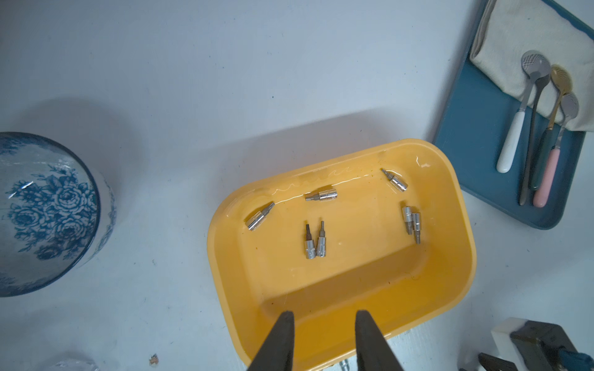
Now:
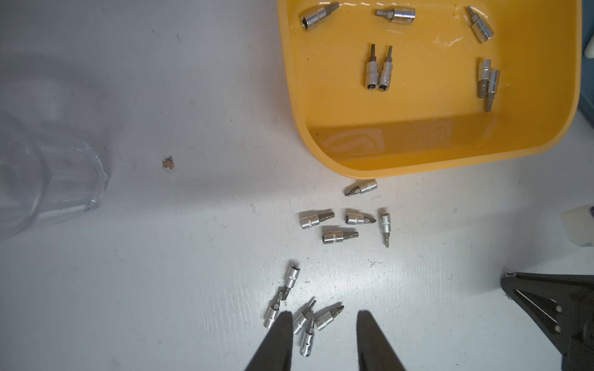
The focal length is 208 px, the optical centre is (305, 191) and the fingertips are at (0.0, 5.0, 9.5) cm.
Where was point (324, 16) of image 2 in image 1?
[262, 218]
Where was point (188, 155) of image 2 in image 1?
[168, 350]
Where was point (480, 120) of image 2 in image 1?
[414, 251]
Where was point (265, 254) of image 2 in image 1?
out of view
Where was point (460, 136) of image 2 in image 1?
[398, 268]
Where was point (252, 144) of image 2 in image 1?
[219, 325]
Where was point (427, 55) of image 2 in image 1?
[357, 212]
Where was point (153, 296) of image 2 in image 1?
out of view
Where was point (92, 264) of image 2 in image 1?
out of view
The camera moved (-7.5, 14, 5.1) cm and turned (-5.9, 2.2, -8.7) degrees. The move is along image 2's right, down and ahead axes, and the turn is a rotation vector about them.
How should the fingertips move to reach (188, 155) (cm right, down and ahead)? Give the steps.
Match in image 1: (168, 350)
Lens distortion: small, but non-square pixels can throw off triangulation
Depth ≈ 17.8 cm
Right of the camera ≈ -10.1 cm
Down from the camera ≈ -2.9 cm
Offset = (right, down, depth) - fingertips = (-10.1, -2.9, 17.8) - (0.0, 5.0, 9.5) = (-10.1, -7.9, 8.3) cm
Between the fingers? no
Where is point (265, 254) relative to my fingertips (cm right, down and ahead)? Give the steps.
Match in image 1: out of view, so can't triangulate
Depth ≈ 20.0 cm
Right of the camera ≈ -3.9 cm
Down from the camera ≈ 5.7 cm
Offset = (right, down, depth) - fingertips = (-3.9, 5.7, 20.0) - (0.0, 5.0, 9.5) = (-3.9, 0.7, 10.5) cm
Between the fingers? no
